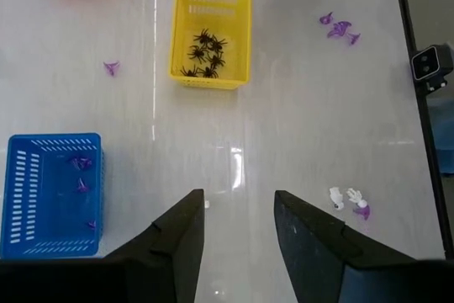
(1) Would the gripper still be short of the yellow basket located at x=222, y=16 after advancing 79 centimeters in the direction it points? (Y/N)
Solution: N
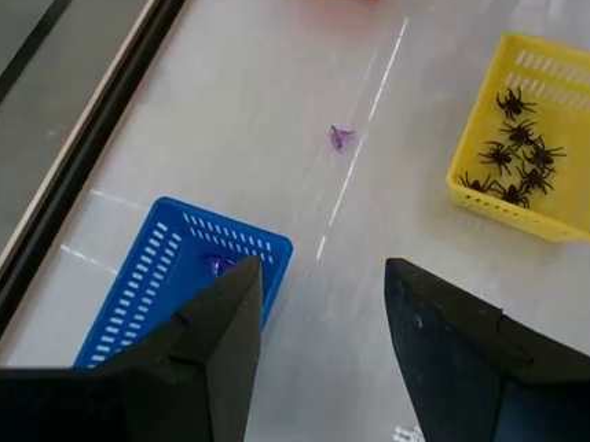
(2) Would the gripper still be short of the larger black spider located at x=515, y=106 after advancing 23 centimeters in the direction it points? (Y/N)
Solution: Y
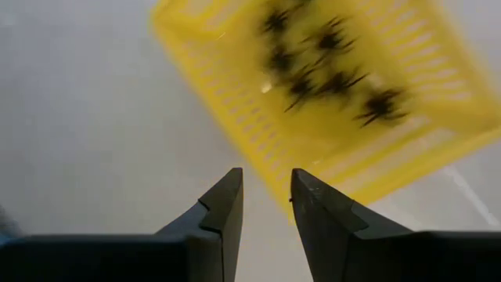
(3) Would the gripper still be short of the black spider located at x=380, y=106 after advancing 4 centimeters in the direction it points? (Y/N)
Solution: Y
